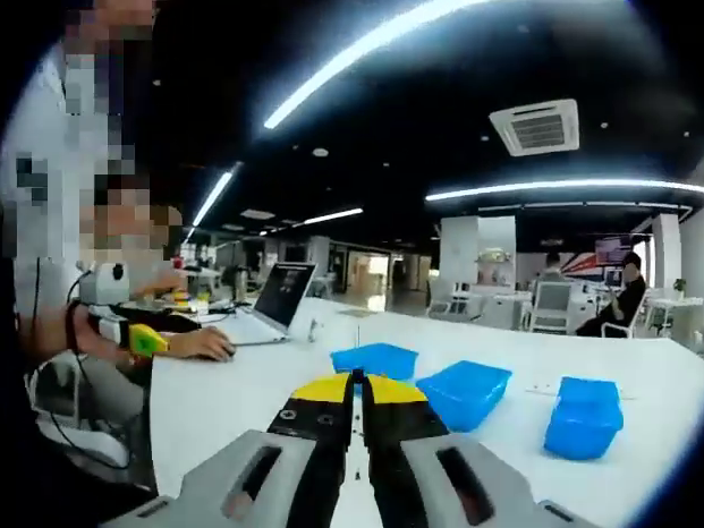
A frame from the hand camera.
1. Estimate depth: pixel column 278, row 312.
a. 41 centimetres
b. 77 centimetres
b
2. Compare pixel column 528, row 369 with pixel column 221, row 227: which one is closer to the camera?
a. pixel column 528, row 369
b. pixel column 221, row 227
a
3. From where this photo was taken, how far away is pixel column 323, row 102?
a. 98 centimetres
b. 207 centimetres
b
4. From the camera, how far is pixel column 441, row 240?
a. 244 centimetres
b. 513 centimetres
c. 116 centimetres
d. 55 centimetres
b
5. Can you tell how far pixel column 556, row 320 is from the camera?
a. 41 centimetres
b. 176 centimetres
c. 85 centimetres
b
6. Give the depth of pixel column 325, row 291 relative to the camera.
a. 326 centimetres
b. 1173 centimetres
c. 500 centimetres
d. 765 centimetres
c
